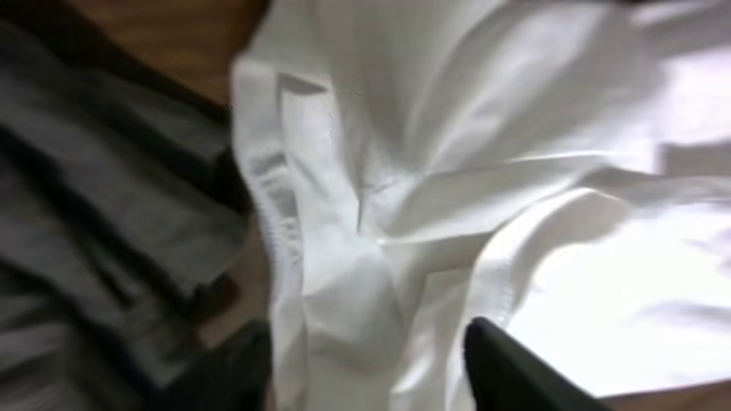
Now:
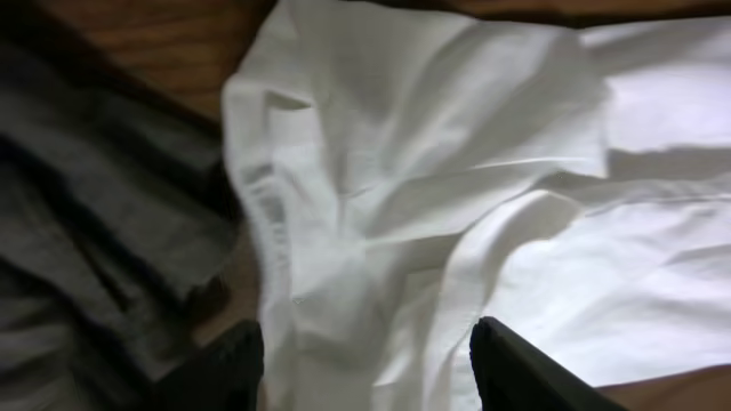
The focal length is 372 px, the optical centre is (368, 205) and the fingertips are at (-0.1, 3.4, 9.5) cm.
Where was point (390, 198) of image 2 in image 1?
[413, 193]
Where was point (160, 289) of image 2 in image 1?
[164, 286]
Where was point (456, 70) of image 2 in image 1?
[490, 51]
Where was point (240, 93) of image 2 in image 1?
[249, 75]
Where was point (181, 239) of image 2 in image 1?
[186, 234]
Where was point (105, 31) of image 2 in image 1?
[105, 6]
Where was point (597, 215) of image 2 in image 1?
[647, 216]
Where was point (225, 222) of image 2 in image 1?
[234, 215]
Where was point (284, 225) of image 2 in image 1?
[297, 220]
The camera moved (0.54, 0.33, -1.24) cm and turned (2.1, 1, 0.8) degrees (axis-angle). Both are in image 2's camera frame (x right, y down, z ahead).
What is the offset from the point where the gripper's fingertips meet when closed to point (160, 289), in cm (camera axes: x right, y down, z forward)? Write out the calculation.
Match in image 1: (164, 286)
Lens distortion: small
Without the rotation = (164, 286) rotated by (-2.1, -1, -0.8) degrees = (155, 304)
Disparity in y = 304 - 289 = 15 px
Pixels from centre = 304 - 205 = 99 px
Depth = (focal length * move down - pixels from centre * move ahead) / disparity = (372 * 0.33 - 99 * (-1.24)) / 15 = (122.76 - (-122.76)) / 15 = 245.52 / 15 = 16.4 cm
Right of the camera = (x - centre x) * depth / focal length = (160 - 368) * 16.4 / 372 = -9.2 cm
Down from the camera = (y - centre y) * depth / focal length = (289 - 205) * 16.4 / 372 = 3.7 cm
From the fingertips = (right, down, depth) - fingertips = (-9.2, 3.7, 16.4) - (-0.1, 3.4, 9.5) = (-9.1, 0.3, 6.9) cm
Is that point where the fingertips would close? no
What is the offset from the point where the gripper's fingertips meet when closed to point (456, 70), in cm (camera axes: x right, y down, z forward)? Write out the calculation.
Match in image 1: (490, 51)
Lens distortion: small
Without the rotation = (490, 51) rotated by (-2.1, -1, -0.8) degrees = (479, 66)
Disparity in x = 479 - 456 = 23 px
Pixels from centre = 479 - 368 = 111 px
Depth = (focal length * move right - pixels from centre * move ahead) / disparity = (372 * 0.54 - 111 * (-1.24)) / 23 = (200.88 - (-137.64)) / 23 = 338.52 / 23 = 14.7 cm
Right of the camera = (x - centre x) * depth / focal length = (456 - 368) * 14.7 / 372 = 3.5 cm
Down from the camera = (y - centre y) * depth / focal length = (70 - 205) * 14.7 / 372 = -5.3 cm
From the fingertips = (right, down, depth) - fingertips = (3.5, -5.3, 14.7) - (-0.1, 3.4, 9.5) = (3.6, -8.7, 5.2) cm
Is that point where the fingertips would close? no
